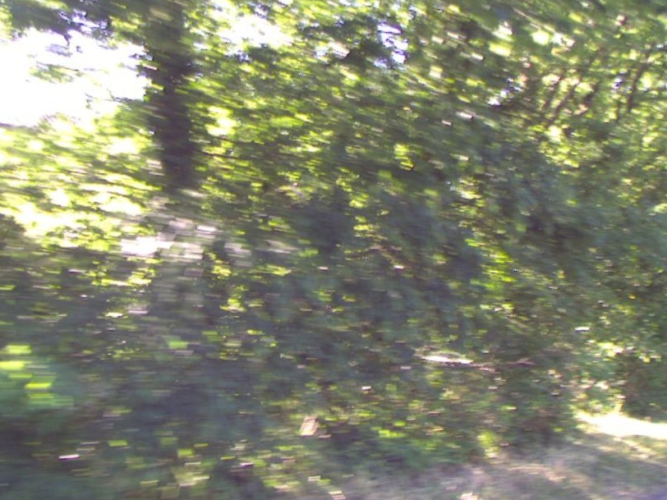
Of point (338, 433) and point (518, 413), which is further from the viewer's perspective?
point (518, 413)

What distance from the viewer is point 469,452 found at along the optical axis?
26.2ft

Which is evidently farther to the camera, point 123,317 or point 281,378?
point 281,378

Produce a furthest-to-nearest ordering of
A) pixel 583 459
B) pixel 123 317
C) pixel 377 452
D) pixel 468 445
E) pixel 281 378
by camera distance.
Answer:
pixel 583 459 → pixel 468 445 → pixel 377 452 → pixel 281 378 → pixel 123 317

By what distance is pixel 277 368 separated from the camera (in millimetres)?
5263

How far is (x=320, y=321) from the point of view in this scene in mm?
6290

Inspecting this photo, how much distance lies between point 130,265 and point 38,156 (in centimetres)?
317

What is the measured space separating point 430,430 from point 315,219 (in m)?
3.13

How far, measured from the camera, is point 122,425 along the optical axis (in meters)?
4.36

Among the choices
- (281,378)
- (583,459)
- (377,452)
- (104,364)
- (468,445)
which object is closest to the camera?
(104,364)

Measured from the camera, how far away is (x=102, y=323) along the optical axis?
4970mm

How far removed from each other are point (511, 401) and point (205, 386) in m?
4.99

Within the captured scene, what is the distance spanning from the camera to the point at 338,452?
649cm

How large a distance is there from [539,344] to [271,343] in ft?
15.6

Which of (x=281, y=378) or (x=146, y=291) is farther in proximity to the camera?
(x=281, y=378)

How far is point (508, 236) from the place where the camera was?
26.4 feet

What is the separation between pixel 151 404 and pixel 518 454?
5.60 m

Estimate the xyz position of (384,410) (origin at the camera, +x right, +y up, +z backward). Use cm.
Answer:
(46, -146, -779)

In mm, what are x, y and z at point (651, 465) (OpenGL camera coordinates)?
(3227, -2163, -8968)

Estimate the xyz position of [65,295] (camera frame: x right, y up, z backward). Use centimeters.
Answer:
(-173, -27, -506)

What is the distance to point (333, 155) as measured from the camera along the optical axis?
23.9 feet

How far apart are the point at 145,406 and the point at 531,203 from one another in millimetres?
5218

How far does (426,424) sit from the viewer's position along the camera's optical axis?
787 cm
